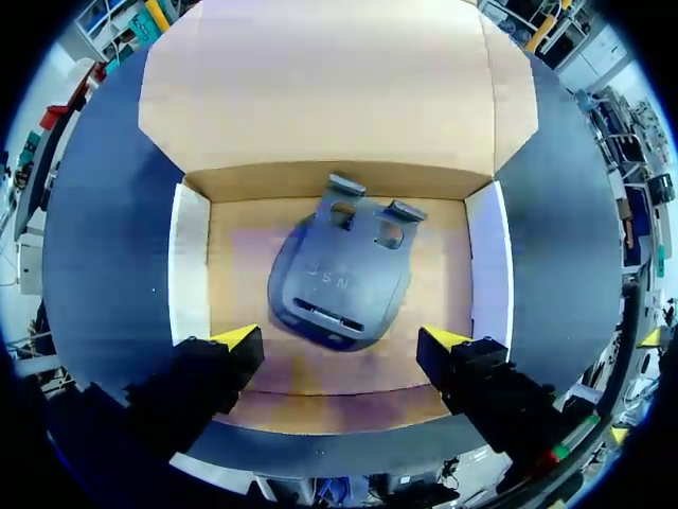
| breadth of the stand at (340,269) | 7.3 cm. |
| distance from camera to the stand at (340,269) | 11.4 cm. |
